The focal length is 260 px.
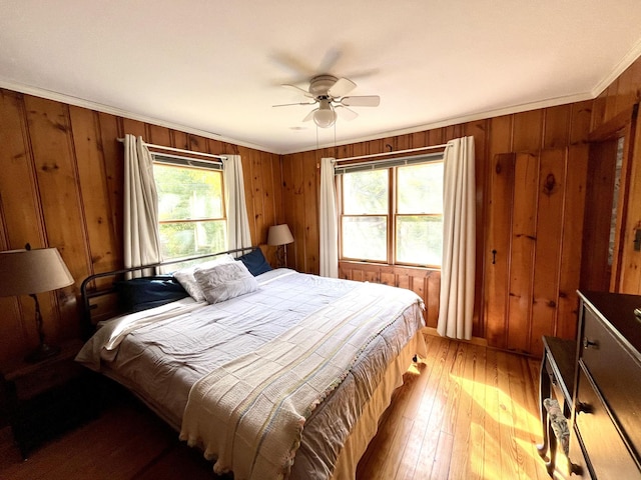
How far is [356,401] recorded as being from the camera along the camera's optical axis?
1367mm

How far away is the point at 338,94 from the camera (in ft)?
5.99

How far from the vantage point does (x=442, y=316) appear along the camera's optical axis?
2986mm

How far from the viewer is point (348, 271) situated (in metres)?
3.76

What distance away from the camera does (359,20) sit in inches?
51.0

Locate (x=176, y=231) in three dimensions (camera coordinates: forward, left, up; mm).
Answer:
(2891, 1583, 94)

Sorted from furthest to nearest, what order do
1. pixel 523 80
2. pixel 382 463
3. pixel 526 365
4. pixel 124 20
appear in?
pixel 526 365, pixel 523 80, pixel 382 463, pixel 124 20

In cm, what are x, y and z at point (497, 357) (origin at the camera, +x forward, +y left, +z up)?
(263, -177, -118)

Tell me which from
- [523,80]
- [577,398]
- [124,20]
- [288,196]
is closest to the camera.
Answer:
[577,398]

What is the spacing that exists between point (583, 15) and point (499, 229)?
1.74 metres

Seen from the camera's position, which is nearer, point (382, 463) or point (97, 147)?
point (382, 463)

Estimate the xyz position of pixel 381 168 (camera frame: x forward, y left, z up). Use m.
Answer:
(3.32, -0.77, 0.91)

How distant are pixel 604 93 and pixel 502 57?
1.16 m

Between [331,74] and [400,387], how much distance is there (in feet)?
8.19

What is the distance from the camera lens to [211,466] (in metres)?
1.40

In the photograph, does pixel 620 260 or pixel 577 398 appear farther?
pixel 620 260

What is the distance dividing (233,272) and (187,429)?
5.12 ft

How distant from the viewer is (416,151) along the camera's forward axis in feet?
10.1

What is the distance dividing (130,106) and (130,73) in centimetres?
67

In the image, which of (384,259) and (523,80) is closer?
(523,80)

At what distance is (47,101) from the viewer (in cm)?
200

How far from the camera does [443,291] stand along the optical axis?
2951 mm

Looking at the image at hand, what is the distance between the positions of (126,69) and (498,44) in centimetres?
228
